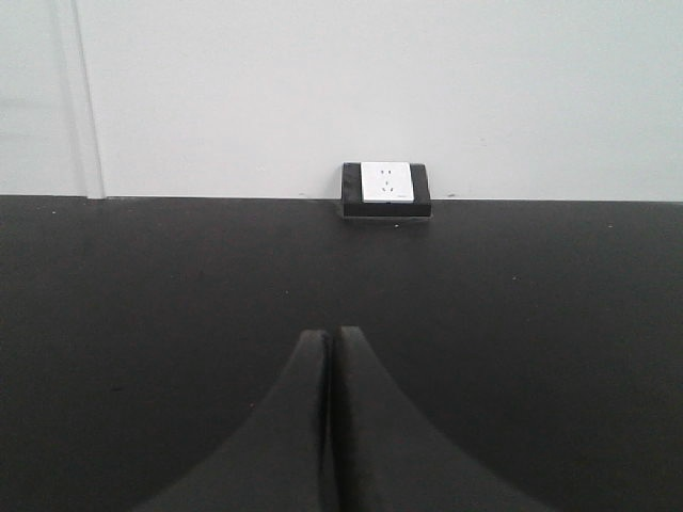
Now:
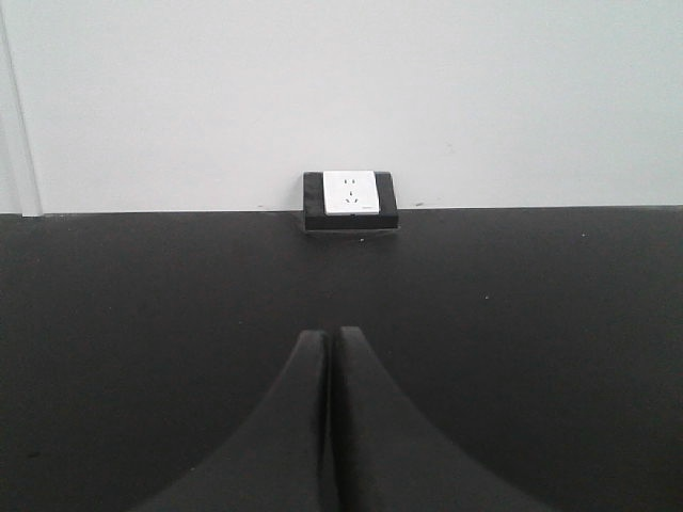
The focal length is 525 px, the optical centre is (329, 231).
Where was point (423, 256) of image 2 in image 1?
[453, 242]
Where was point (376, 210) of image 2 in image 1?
[410, 199]
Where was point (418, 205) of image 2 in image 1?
[451, 196]
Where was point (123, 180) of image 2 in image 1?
[177, 168]
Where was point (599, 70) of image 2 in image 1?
[630, 69]
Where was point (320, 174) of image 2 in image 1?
[358, 165]
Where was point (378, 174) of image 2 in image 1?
[413, 165]
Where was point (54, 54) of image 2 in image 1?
[121, 51]
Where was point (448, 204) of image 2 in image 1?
[480, 196]
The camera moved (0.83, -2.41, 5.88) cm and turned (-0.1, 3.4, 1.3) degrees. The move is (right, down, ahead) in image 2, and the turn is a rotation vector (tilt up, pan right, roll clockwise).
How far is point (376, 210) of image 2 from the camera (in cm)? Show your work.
Same point in image 1: (410, 199)
Lens distortion: small
Without the rotation = (410, 199) rotated by (0.1, -3.4, -1.3) degrees = (378, 197)
Parallax in y = 197 - 210 = -13 px
Pixels from centre = 197 - 231 = -34 px
Depth = (focal length * move down - pixels from centre * move ahead) / parallax = (525 * (-2.41) - (-34) * 5.88) / (-13) = (-1265.25 - (-199.92)) / (-13) = -1065.33 / (-13) = 81.9 cm
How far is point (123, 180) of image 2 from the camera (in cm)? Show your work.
Same point in image 1: (177, 168)
Lens distortion: small
Without the rotation = (177, 168) rotated by (0.1, -3.4, -1.3) degrees = (141, 170)
Parallax in x = 141 - 123 = 18 px
Pixels from centre = 141 - 329 = -188 px
Depth = (focal length * move right - pixels from centre * move ahead) / parallax = (525 * 0.83 - (-188) * 5.88) / 18 = (435.75 - (-1105.44)) / 18 = 1541.19 / 18 = 85.6 cm
